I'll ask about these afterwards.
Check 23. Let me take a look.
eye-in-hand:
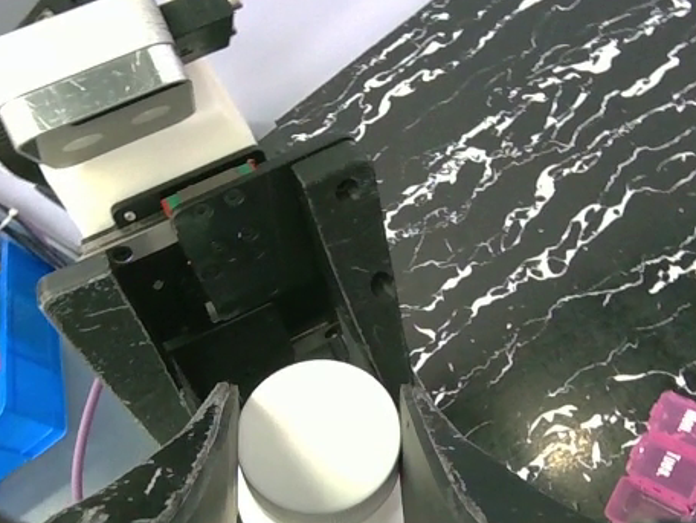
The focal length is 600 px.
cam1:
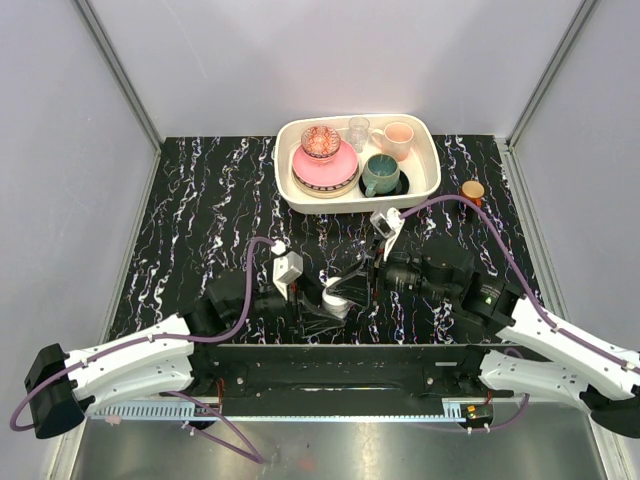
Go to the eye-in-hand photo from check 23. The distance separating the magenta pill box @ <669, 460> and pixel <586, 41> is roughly 36 centimetres.
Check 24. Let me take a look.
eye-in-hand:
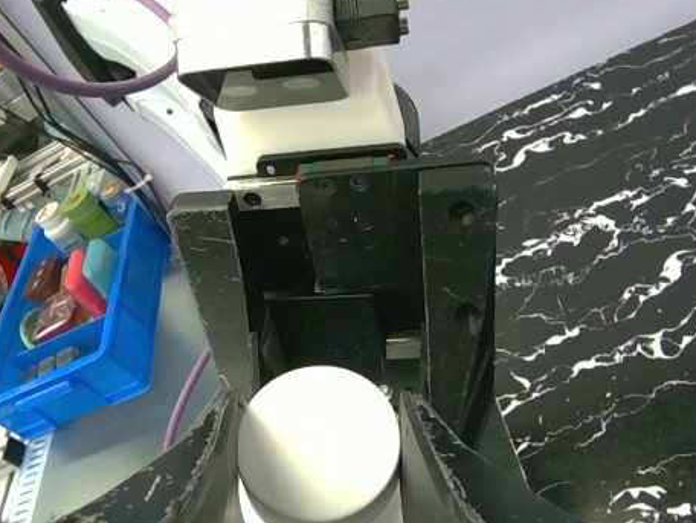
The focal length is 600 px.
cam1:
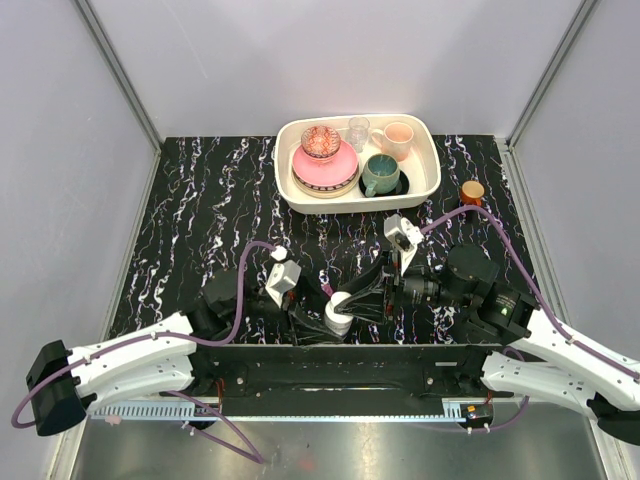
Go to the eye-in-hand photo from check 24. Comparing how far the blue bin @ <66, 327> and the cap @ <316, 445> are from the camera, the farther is the blue bin.
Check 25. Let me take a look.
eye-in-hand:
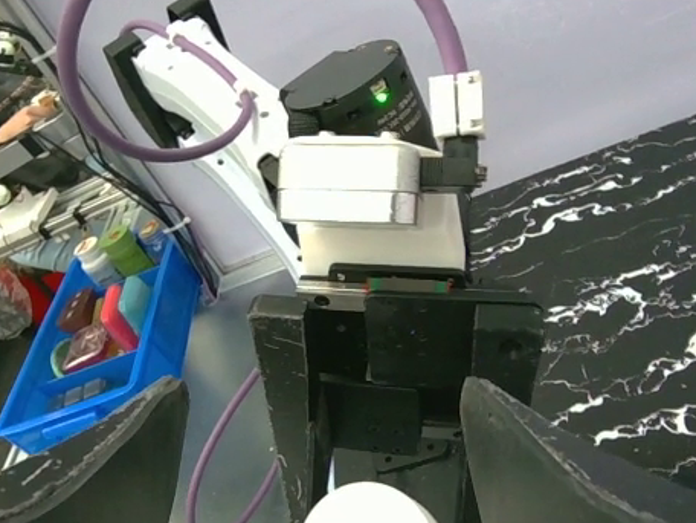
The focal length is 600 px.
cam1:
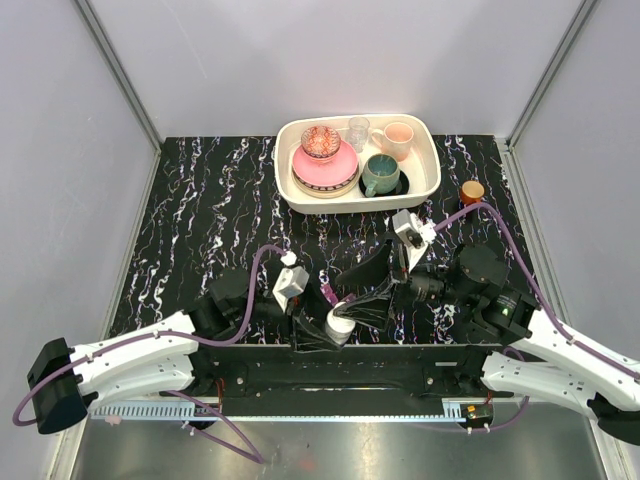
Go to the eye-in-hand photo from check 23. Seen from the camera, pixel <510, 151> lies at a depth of 52 centimetres.
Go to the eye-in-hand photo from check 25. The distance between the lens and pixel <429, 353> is 23 centimetres.
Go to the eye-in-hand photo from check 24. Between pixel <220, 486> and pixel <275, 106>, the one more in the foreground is pixel <220, 486>.
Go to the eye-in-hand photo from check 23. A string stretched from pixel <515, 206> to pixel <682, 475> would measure 23 centimetres.
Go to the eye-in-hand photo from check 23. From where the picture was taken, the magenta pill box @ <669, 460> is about 34 centimetres away.
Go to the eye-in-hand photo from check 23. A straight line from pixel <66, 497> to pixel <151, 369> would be 49 centimetres long.
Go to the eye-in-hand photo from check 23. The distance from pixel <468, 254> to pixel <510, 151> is 10 centimetres.
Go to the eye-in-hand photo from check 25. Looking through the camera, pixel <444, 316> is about 21 centimetres away.
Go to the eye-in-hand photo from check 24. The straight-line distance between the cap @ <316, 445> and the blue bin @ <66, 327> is 64 centimetres.
